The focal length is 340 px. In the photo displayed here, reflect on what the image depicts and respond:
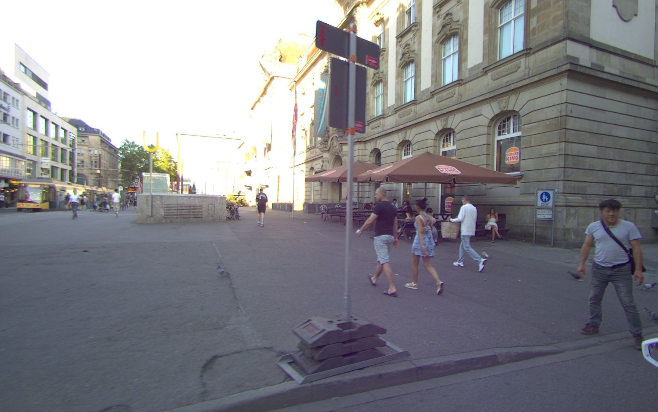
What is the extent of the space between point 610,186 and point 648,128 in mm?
3735

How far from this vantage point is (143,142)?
1696cm

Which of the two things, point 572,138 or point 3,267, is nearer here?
point 3,267

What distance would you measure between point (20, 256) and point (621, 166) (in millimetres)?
20190

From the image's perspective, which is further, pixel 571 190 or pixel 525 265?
pixel 571 190

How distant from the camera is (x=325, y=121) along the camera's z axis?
122 inches

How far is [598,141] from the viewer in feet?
44.1

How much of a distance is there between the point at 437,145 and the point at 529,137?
19.9ft

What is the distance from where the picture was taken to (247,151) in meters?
56.8

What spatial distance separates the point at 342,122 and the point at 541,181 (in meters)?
12.9

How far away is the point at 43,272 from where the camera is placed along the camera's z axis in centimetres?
584

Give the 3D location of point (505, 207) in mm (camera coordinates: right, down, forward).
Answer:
(7472, -53, 14496)

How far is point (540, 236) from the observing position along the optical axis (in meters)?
13.0

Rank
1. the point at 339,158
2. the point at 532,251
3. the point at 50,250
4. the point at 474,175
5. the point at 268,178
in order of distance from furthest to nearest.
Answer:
1. the point at 268,178
2. the point at 339,158
3. the point at 474,175
4. the point at 532,251
5. the point at 50,250

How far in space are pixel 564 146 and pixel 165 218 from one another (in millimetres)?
18261

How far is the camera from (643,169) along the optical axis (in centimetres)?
1479

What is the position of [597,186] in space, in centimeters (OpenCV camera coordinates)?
(1062, -83, 1350)

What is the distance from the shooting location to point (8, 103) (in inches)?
2136

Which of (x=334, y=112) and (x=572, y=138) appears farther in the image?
(x=572, y=138)

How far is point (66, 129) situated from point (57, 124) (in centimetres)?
579

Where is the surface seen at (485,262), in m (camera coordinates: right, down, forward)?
(3.55, 1.19, 7.79)

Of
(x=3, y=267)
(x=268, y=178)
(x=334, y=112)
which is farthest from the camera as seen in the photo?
(x=268, y=178)

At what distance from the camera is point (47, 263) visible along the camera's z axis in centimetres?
652
